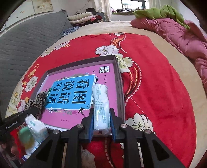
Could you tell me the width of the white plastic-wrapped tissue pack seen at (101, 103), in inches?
about 0.8 in
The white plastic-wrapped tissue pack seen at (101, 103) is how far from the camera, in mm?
about 103 mm
